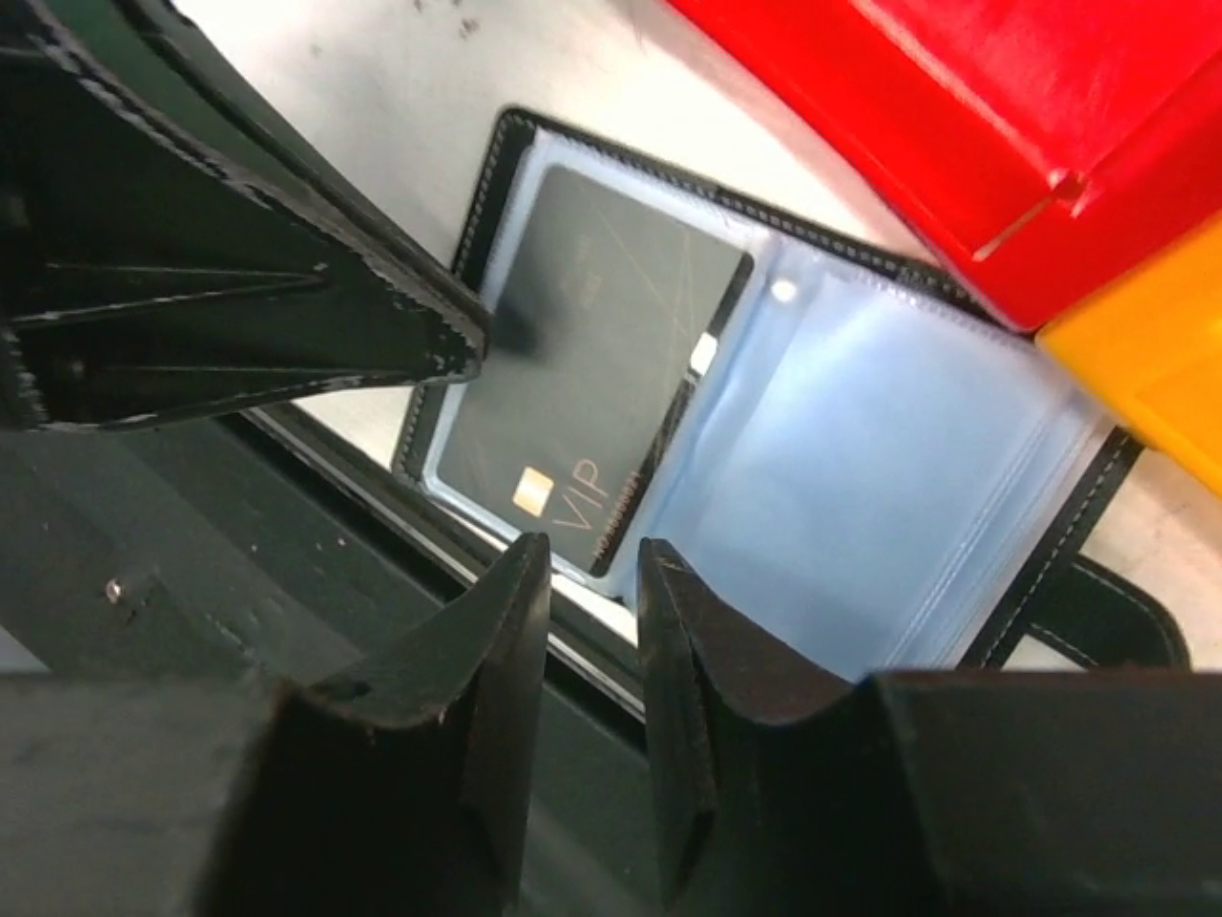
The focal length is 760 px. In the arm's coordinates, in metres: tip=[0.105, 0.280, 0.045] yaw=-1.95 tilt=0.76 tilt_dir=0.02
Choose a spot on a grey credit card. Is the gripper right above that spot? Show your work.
Grey credit card: at (617, 300)
Spot straight below the gripper: (644, 511)
Offset right in the picture ≈ -0.007 m
Offset up in the picture ≈ 0.049 m
Picture right, in the arm's axes = (cos(yaw), sin(yaw)) = (cos(-1.95), sin(-1.95)) = (-0.370, -0.929)
Picture up, in the arm's axes = (-sin(yaw), cos(yaw)) = (0.929, -0.370)
Move = offset right × picture right + offset up × picture up = -0.007 × (-0.370, -0.929) + 0.049 × (0.929, -0.370) = (0.048, -0.012) m
Goal = tip + move = (0.105, 0.280) + (0.048, -0.012) = (0.153, 0.268) m
Distance to move = √(0.048² + (-0.012)²) = 0.049 m
Lined up (within 0.02 m)? 0.049 ≥ 0.02, so no
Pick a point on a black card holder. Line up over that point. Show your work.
Black card holder: at (1100, 625)
Spot straight below the gripper: (644, 511)
Offset right in the picture ≈ 0.100 m
Offset up in the picture ≈ -0.017 m
Picture right, in the arm's axes = (cos(yaw), sin(yaw)) = (cos(-1.95), sin(-1.95)) = (-0.370, -0.929)
Picture up, in the arm's axes = (-sin(yaw), cos(yaw)) = (0.929, -0.370)
Move = offset right × picture right + offset up × picture up = 0.100 × (-0.370, -0.929) + (-0.017) × (0.929, -0.370) = (-0.053, -0.087) m
Goal = tip + move = (0.105, 0.280) + (-0.053, -0.087) = (0.052, 0.193) m
Distance to move = √((-0.053)² + (-0.087)²) = 0.102 m
Lined up before the move (within 0.02 m)? 0.102 ≥ 0.02, so no
